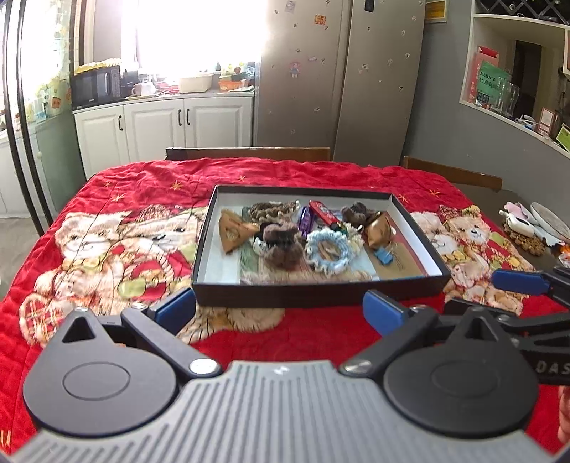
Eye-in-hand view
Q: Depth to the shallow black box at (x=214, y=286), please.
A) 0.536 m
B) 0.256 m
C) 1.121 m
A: B
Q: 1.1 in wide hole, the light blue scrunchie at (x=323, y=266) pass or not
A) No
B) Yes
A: A
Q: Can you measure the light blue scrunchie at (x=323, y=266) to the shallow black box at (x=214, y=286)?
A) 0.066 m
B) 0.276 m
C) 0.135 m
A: C
